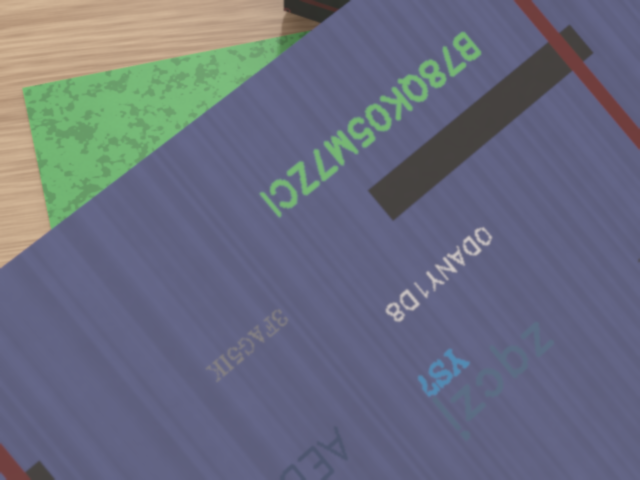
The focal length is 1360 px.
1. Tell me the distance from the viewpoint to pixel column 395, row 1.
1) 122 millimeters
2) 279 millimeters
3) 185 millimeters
3
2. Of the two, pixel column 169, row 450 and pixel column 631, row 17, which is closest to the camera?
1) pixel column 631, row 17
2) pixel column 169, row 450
2
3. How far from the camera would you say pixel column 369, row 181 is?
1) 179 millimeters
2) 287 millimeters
1
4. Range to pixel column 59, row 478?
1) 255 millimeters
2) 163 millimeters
2
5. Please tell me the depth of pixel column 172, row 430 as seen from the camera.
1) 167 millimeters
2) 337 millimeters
1
